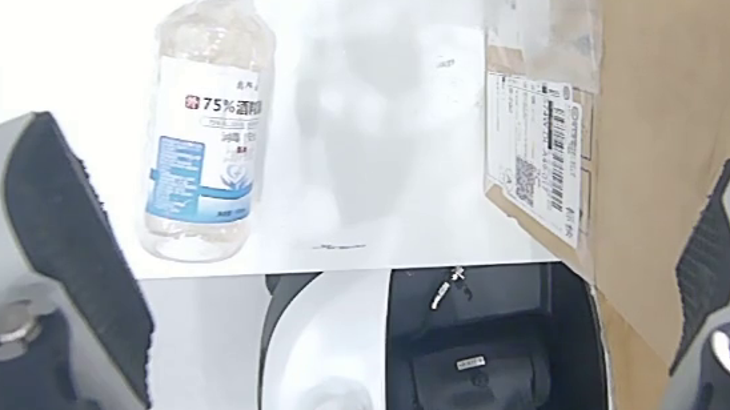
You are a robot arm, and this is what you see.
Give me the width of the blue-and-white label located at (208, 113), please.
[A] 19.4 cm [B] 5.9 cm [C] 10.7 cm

[B] 5.9 cm

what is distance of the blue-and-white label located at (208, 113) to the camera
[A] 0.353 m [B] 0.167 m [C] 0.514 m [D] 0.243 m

[A] 0.353 m

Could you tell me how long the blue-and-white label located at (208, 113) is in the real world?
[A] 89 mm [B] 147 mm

[A] 89 mm

